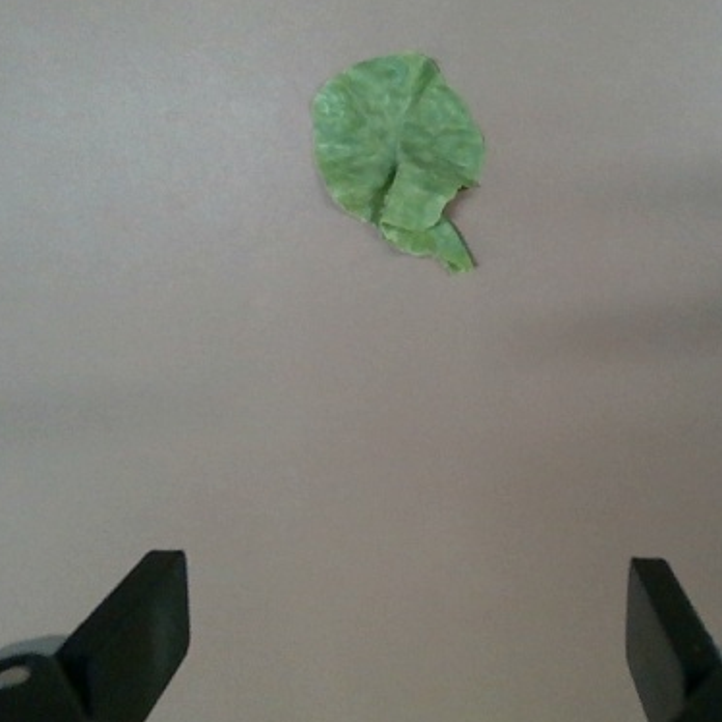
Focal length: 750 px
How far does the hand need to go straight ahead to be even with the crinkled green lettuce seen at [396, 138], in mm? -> 336
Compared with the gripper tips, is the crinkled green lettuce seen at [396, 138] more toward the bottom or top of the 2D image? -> top
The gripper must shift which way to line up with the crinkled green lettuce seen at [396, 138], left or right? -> left
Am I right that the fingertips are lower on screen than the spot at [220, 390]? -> yes
